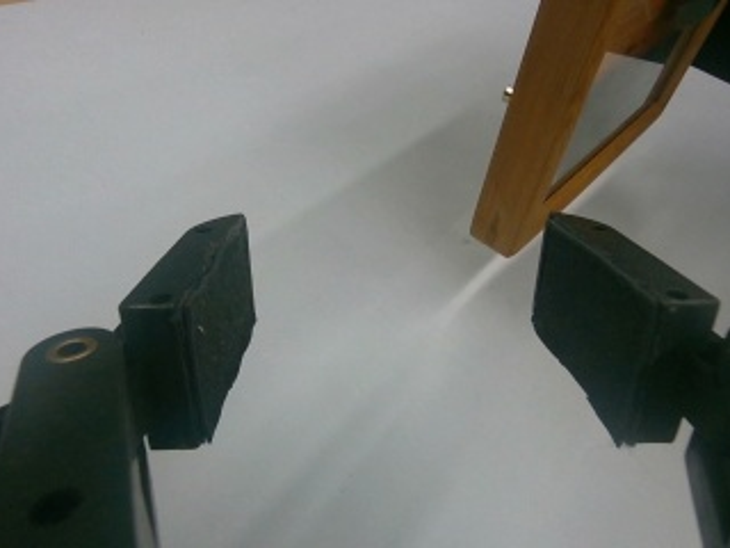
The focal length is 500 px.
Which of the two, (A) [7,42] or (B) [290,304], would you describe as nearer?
(B) [290,304]

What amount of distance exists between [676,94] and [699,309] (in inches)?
18.68

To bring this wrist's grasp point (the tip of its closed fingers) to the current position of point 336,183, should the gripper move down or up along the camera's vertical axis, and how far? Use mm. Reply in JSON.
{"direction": "up", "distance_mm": 42}

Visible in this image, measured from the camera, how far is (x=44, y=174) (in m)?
0.216

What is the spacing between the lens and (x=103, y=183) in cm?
22.0

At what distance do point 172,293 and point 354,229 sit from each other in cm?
16.5

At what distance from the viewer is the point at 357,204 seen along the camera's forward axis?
251 millimetres

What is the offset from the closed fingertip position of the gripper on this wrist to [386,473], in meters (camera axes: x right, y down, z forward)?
(0.002, 0.071, 0.056)

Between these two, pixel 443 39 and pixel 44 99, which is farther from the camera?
pixel 443 39

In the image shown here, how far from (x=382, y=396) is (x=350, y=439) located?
21 mm

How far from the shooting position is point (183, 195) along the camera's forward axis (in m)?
0.227

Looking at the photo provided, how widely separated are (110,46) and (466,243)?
9.52 inches

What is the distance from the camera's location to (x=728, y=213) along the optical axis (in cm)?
33.1

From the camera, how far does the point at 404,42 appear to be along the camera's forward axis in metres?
0.397

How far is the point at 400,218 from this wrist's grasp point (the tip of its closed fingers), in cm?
14.6

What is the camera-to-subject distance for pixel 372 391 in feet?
0.600

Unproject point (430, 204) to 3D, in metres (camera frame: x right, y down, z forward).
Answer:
(0.035, -0.037, 0.264)

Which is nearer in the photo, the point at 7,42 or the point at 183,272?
the point at 183,272

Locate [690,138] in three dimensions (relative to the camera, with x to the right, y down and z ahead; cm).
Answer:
(26.3, -11.0, 39.7)

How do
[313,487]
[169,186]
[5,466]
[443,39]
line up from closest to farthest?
[5,466] → [313,487] → [169,186] → [443,39]

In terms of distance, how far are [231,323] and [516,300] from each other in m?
0.168

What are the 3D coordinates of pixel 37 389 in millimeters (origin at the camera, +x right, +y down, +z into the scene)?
(-43, 15, 65)

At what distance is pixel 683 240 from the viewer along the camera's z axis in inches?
11.70

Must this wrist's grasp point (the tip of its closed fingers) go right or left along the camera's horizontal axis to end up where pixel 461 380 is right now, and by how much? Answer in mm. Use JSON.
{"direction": "right", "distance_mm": 33}

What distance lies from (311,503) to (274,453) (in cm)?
1.9

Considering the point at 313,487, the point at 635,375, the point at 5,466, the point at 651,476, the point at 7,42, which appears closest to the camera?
the point at 5,466

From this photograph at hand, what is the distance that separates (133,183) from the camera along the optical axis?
0.224 metres
